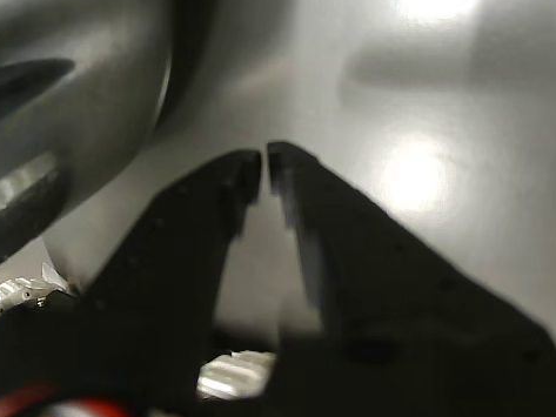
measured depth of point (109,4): 11.9 centimeters
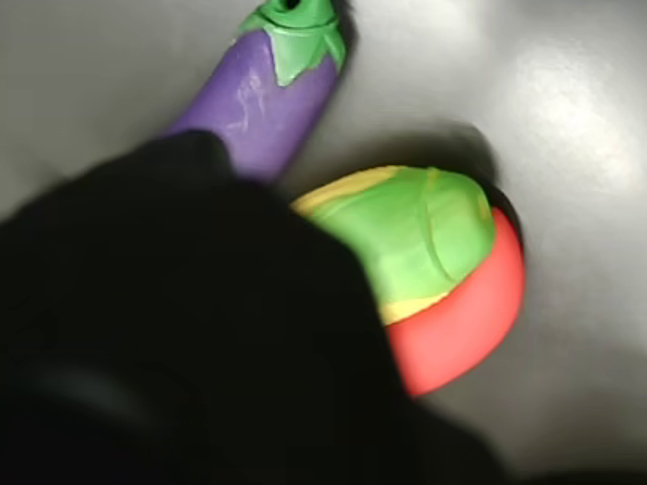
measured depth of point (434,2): 21.8 centimeters
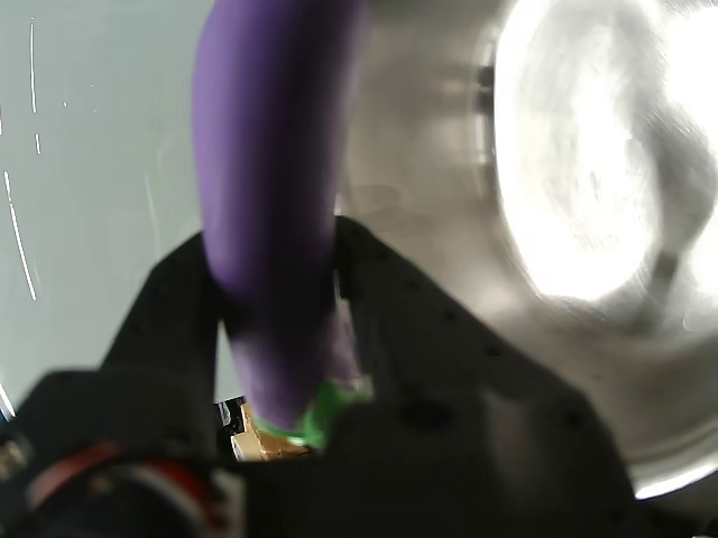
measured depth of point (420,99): 22.2 centimeters
